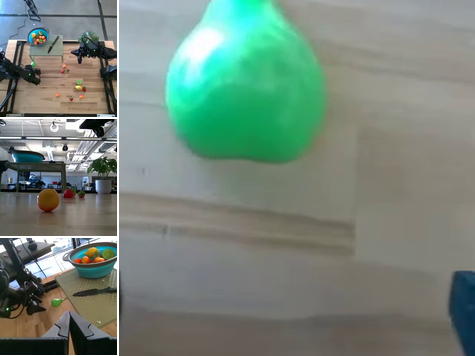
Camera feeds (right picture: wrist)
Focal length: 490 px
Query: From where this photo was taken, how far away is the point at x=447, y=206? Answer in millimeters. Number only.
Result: 154
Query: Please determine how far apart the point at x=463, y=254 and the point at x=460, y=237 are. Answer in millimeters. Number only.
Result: 5
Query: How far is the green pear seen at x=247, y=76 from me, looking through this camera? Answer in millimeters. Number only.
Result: 130
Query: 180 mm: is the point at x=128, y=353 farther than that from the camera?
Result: No.
